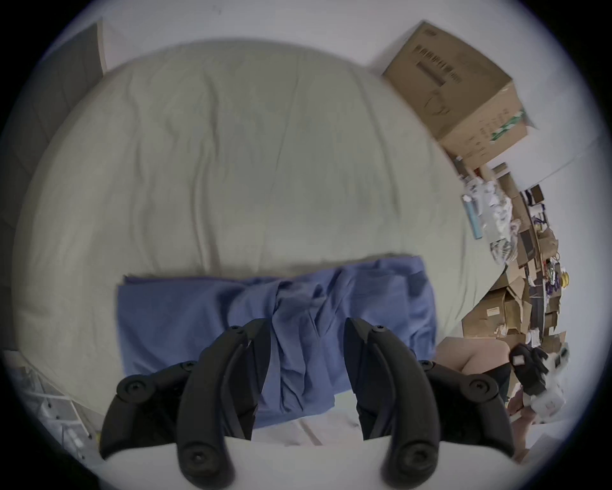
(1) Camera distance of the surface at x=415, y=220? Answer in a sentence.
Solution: It's 31.3cm away.
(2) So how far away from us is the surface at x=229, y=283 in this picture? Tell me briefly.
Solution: Estimated at 17.1cm.
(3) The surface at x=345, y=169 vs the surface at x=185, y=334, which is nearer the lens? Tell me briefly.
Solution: The surface at x=185, y=334.
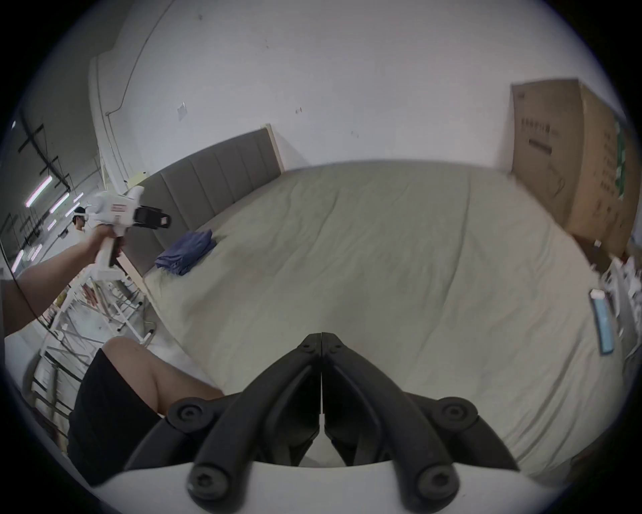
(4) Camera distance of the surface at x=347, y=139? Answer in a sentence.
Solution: It's 100.9cm away.
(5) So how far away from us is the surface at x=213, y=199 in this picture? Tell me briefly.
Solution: Estimated at 88.1cm.
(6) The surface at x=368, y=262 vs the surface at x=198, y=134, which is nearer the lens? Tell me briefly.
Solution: The surface at x=368, y=262.
